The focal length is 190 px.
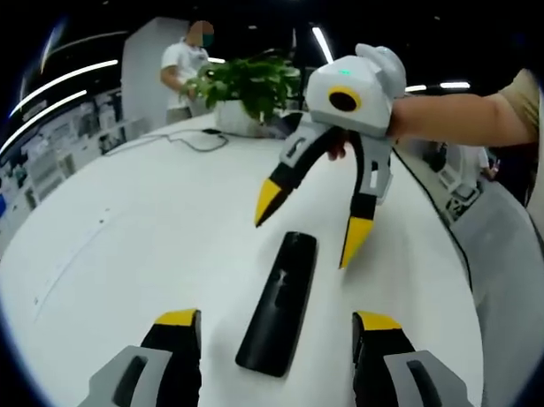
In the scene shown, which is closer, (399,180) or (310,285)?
(310,285)

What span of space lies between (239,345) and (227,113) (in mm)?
657

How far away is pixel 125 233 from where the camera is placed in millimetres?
213

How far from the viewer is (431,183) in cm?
221.7

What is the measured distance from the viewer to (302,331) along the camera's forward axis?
13.1cm

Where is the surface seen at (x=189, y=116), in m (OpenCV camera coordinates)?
(-0.616, -0.665, 1.199)

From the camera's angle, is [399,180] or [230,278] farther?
[399,180]

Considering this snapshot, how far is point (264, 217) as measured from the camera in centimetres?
19.7

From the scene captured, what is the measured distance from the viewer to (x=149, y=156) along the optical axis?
0.480 metres

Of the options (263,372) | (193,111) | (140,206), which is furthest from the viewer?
(193,111)

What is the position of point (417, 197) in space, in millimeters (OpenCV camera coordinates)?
(336, -22, 340)

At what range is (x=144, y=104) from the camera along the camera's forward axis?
2075 mm

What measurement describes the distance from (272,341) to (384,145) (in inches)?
7.92

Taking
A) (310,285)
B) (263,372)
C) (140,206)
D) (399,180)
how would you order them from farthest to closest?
1. (399,180)
2. (140,206)
3. (310,285)
4. (263,372)

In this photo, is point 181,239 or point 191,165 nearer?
point 181,239

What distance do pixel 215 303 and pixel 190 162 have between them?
36.2 cm

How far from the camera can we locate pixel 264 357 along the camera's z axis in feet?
0.337

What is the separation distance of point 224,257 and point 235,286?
40mm

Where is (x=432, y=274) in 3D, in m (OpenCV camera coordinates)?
(0.218, 0.091, 0.169)

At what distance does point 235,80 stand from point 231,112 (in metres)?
0.130

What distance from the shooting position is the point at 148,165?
0.420m

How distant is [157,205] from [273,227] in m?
0.201

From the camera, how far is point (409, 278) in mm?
170
